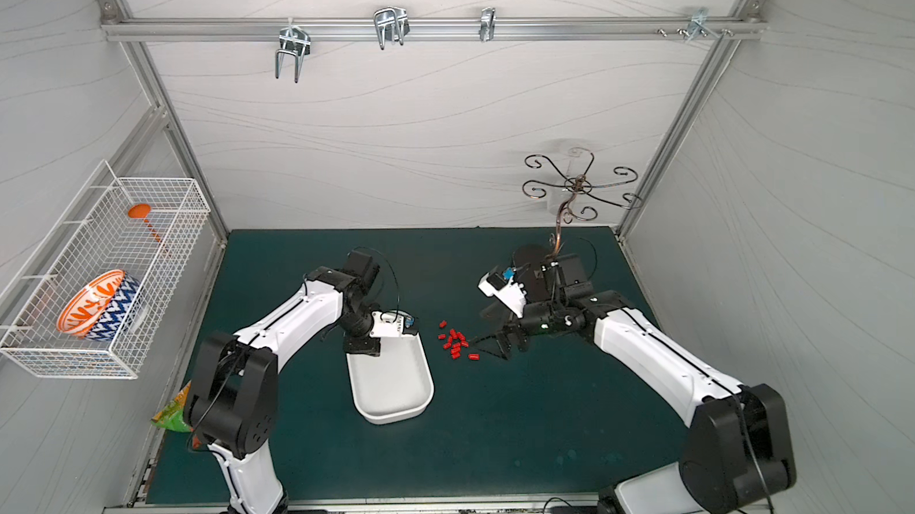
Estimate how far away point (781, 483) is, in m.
0.451
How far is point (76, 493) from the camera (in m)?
0.710
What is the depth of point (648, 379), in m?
0.539
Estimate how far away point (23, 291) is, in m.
0.602
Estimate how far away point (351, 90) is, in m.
0.938
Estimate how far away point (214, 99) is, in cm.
95.5
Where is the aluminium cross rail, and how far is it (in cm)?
(113, 28), 77.9 cm
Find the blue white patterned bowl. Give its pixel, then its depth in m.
(118, 317), 0.597 m
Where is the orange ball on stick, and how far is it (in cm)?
(139, 211), 81.3 cm
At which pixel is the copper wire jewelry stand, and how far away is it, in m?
(578, 189), 0.883 m
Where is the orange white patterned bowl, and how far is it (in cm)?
(99, 312), 58.4 cm
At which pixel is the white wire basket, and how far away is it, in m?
(92, 301), 0.662 m
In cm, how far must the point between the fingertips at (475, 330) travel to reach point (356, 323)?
23.1
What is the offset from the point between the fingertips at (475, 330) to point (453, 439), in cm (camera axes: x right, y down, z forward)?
-3.8, 23.0, 4.2
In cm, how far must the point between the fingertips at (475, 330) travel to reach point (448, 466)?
27.6
